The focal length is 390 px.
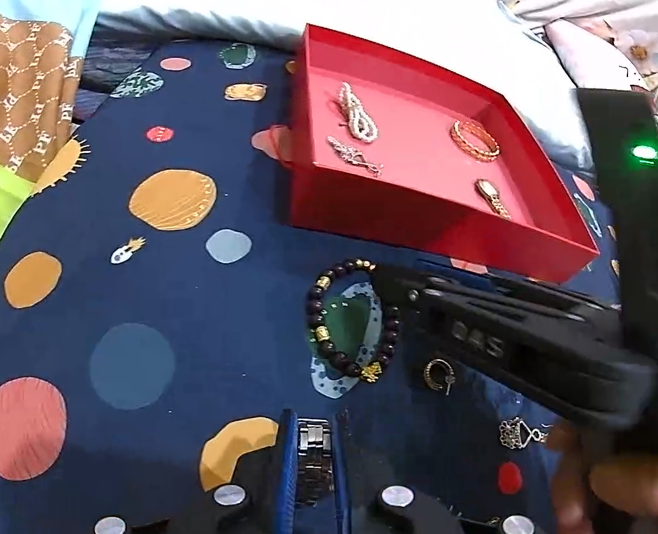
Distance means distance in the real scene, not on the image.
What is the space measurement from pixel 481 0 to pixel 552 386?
48.22 inches

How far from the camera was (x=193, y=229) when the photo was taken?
212 millimetres

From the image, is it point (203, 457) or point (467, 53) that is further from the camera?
point (467, 53)

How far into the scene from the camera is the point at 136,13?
308mm

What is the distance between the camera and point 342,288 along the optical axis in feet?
0.725

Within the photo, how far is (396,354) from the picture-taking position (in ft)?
0.680

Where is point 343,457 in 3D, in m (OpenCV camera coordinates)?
(0.004, 0.048, 0.090)

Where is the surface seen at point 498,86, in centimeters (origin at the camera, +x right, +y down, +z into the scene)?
(22.8, -25.2, 46.0)

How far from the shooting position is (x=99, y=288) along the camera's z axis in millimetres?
173

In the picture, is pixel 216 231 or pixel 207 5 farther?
pixel 207 5

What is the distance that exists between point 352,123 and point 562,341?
0.265 m

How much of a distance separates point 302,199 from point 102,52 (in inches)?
14.21

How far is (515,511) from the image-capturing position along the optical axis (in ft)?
0.566

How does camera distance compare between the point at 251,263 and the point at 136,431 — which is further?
the point at 251,263

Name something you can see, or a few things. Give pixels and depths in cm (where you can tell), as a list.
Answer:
- gold watch [492, 196]: 32.7 cm
- gold hoop earring [437, 375]
- silver watch [314, 462]
- dark beaded bracelet [354, 324]
- red tray [431, 229]: 23.9 cm
- gold bangle [475, 139]

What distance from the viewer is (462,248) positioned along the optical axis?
0.257 m

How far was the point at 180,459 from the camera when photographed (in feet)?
0.462

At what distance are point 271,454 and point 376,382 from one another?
0.110 meters
